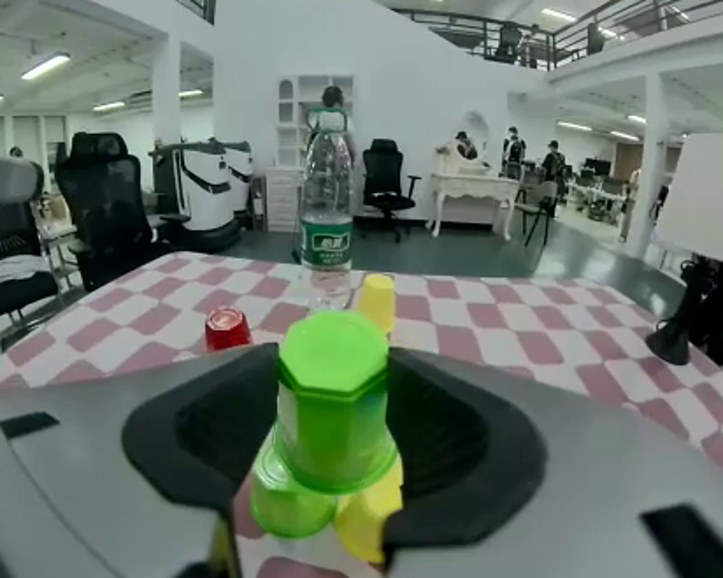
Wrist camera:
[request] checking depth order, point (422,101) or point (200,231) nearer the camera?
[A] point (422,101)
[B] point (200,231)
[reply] B
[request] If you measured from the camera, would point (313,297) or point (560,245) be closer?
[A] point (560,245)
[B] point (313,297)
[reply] B
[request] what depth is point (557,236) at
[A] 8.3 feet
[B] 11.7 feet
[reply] B
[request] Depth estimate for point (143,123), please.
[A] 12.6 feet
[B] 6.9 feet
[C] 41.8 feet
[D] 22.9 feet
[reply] A
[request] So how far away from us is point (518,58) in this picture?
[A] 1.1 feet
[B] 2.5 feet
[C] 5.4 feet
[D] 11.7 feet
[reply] D
